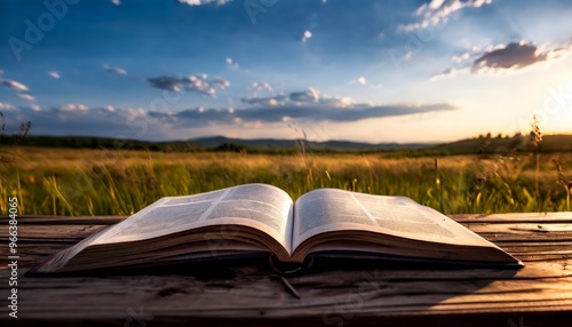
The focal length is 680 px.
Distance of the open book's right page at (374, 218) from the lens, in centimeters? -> 46.4
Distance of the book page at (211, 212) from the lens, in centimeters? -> 46.5
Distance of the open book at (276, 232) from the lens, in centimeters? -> 43.7
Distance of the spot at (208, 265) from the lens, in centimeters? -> 43.3
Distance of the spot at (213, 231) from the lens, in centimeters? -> 43.0
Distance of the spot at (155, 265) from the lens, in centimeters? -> 42.6
